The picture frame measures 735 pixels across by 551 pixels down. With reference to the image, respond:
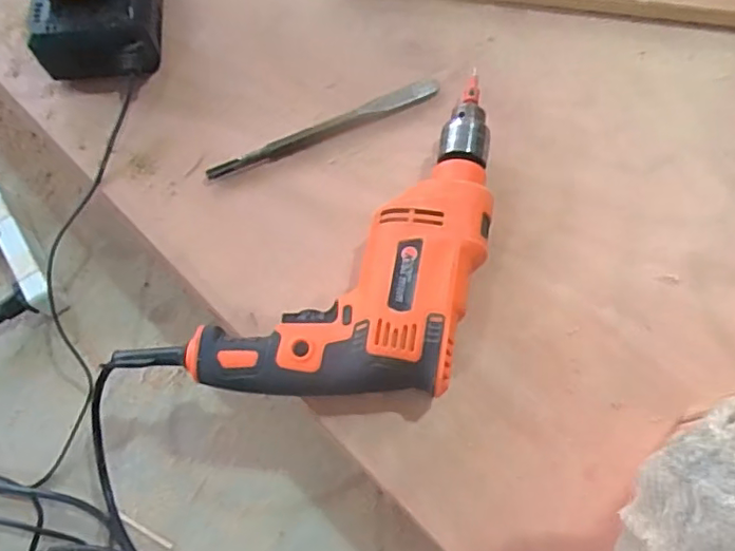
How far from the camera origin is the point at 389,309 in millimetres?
419

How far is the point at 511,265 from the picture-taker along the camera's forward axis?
49.2 cm

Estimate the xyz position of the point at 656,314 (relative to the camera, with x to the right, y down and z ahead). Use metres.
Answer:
(0.229, 0.030, 0.479)

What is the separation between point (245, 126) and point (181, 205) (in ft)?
0.31

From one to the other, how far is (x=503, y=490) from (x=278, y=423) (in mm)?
209

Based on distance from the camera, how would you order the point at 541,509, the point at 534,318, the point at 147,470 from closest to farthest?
the point at 541,509, the point at 534,318, the point at 147,470

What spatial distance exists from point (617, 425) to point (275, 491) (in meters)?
0.29

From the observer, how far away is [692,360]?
0.46 m

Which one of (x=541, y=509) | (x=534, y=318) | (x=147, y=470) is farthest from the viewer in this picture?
(x=147, y=470)

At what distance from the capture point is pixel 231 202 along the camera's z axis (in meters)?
0.51

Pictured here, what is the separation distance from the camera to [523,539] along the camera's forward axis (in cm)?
42.7

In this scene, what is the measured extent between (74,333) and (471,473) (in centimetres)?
38.5

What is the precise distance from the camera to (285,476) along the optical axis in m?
0.53

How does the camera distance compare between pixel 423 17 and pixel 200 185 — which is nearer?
pixel 200 185

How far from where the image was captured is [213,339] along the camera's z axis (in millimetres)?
438

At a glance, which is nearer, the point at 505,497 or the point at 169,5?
the point at 505,497

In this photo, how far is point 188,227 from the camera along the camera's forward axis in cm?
50.0

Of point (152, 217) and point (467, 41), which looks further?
point (467, 41)

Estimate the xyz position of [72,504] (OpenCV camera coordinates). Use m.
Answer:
(-0.259, 0.201, 0.537)

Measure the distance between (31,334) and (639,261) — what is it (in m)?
0.54

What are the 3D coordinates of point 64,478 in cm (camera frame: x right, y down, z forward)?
(-26.6, 17.8, 53.6)

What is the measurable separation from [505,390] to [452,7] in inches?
14.12

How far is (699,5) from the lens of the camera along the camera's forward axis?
0.57 meters
